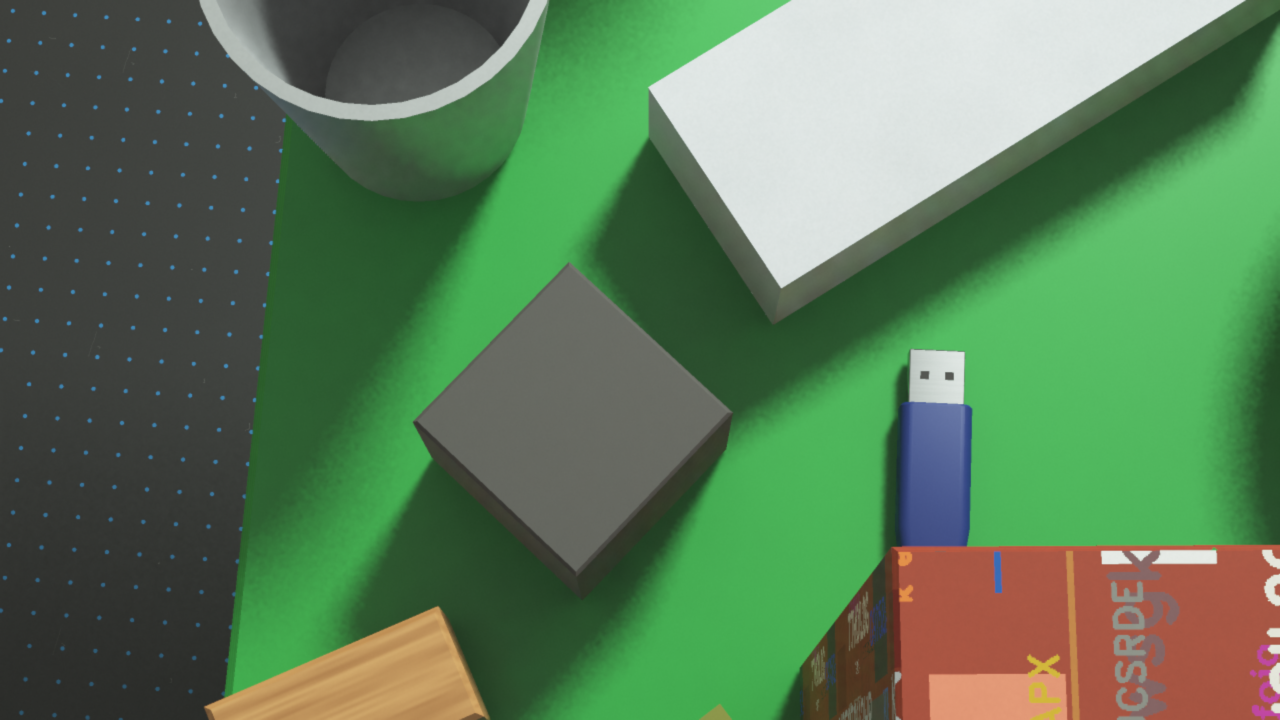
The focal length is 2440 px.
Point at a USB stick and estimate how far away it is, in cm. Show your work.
Location: (934, 453)
Opposite edges: (897, 447), (971, 449)
Size in pixels = √((971 - 897)² + (449 - 447)²) = 74 px
Actual size ≈ 1.6 cm
Depth = focal length × actual size / size in pixels = 2440 × 1.6 / 74 = 52.8 cm
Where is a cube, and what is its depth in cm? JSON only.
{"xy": [575, 430], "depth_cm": 48.3}
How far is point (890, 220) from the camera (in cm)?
50.2
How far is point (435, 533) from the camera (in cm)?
52.4
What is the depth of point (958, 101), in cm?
50.7
